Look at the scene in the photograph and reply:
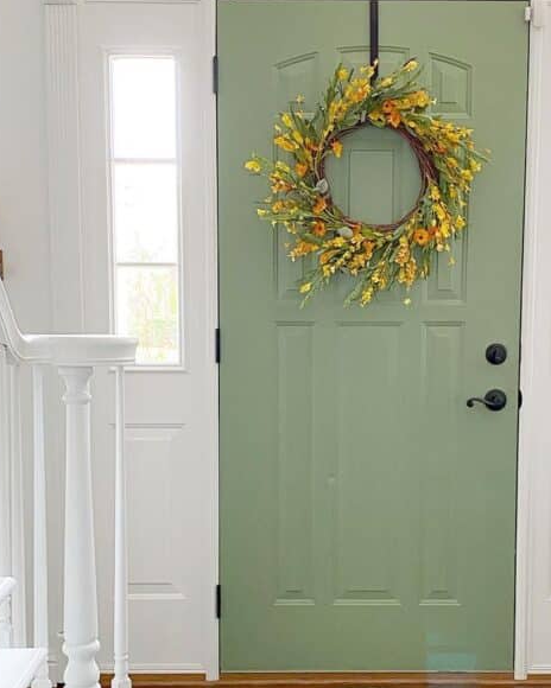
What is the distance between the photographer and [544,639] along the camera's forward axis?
3.12 m

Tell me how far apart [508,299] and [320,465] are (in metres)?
0.83

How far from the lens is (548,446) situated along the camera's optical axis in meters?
3.08

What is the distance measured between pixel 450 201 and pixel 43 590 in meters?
1.69

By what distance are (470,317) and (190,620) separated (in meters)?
1.38

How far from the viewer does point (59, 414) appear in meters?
3.07

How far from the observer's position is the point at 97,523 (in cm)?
314

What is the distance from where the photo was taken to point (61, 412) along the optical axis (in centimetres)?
307

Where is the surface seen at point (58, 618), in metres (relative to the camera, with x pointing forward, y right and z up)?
(3.21, -0.74, -0.93)

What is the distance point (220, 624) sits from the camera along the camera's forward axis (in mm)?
3132

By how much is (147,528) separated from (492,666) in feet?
4.08

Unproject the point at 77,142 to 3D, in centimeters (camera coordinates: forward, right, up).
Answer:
(296, -64, 65)

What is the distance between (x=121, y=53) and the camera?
2.95 metres

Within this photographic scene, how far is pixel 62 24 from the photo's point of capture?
9.53ft

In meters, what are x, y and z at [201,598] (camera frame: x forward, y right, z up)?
(3.12, -0.25, -0.85)

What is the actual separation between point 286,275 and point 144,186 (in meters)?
0.55

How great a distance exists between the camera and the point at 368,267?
2.94m

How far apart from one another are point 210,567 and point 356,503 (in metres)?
0.53
